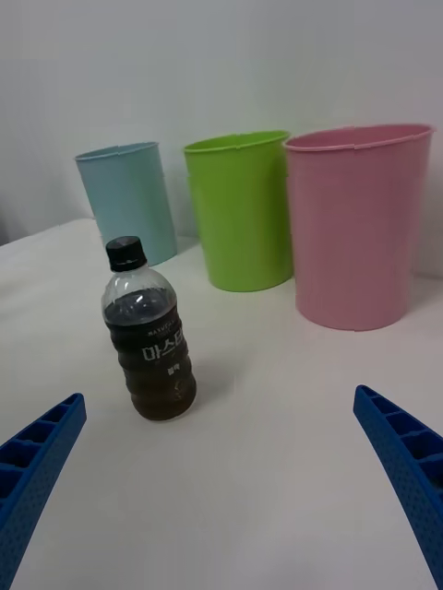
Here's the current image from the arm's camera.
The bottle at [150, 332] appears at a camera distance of 12.4 inches.
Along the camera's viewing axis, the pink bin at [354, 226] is 15.5 inches out.
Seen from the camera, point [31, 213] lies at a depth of 56.2 inches.
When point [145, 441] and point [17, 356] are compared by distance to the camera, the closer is point [145, 441].
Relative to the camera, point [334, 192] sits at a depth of 15.0 inches.
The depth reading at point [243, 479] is 11.8 inches.
